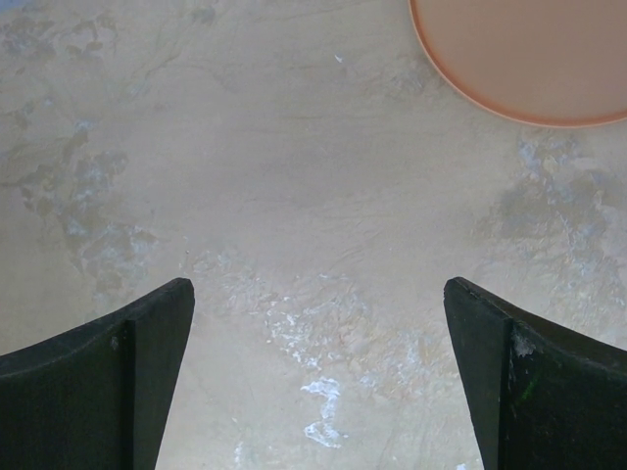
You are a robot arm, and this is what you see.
Q1. Tell me the distance between the point at (56, 204) and the point at (206, 430). Report lengths in cm. Round it.
A1. 27 centimeters

Q2. Quick one: depth of the point at (585, 388)? Report lengths in cm. Round it.
A2. 7 centimeters

Q3. What is the distance between the camera and the point at (5, 312)? Report lengths in cm. Round it.
A3. 44 centimeters

Q4. Measure how far the point at (585, 388) and the point at (5, 312) are from each other. Report lengths in cm. Round it.
A4. 52 centimeters

Q5. So how far away from us is the point at (625, 235) in this picture? Report lengths in cm. Round it.
A5. 31 centimeters

Q6. Which one is closer up, the point at (27, 396) or the point at (363, 155)?
A6. the point at (27, 396)

Q7. What's the camera's distance to the point at (206, 430)? Report lengths in cm. Round it.
A7. 38 centimeters

